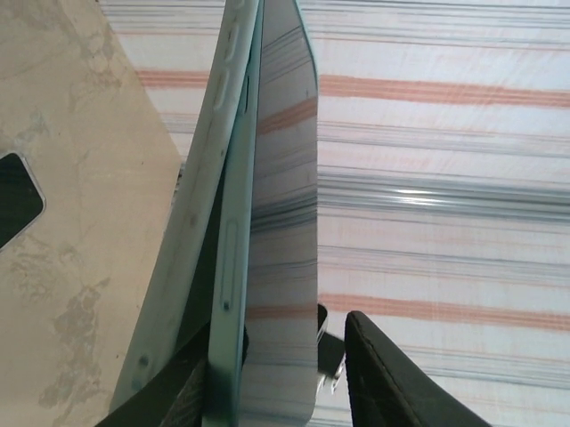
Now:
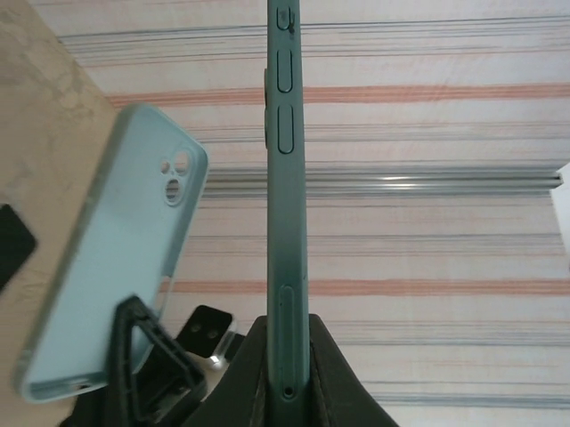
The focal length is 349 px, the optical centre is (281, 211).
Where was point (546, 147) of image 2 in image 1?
out of view
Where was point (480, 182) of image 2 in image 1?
[519, 205]
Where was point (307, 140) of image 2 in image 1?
[339, 140]
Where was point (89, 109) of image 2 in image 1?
[117, 79]
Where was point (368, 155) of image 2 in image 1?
[402, 164]
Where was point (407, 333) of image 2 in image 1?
[433, 362]
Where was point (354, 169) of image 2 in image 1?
[385, 179]
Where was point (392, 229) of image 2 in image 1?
[421, 247]
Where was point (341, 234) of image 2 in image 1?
[366, 247]
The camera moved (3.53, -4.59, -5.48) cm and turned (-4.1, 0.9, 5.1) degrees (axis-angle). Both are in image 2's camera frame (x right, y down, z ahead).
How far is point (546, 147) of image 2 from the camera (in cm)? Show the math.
Match in image 1: out of view, so can't triangulate
Depth by eye ≈ 72.1 cm
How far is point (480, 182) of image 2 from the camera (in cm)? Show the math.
Match in image 1: (519, 205)
Lens distortion: small
Corrected for the turn = (519, 205) rotated by (4.1, -0.9, -5.1) degrees = (510, 159)
Parallax in x = 510 − 480 = 30 px
Pixels from centre = 510 − 281 = 229 px
Depth = (focal length × move right − pixels from centre × move ahead) ÷ parallax = (349 × 3.53 − 229 × (-5.48)) ÷ 30 = (1231.97 − (-1254.92)) ÷ 30 = 2486.89 ÷ 30 = 82.9 cm
